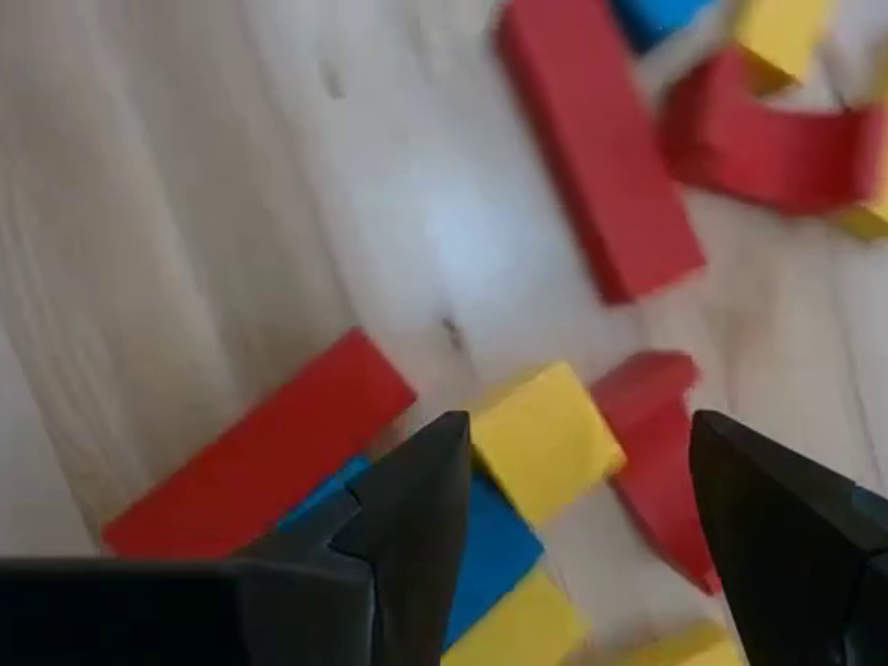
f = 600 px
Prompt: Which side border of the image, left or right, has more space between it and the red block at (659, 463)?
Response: Left

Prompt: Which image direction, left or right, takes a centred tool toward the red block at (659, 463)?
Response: Right

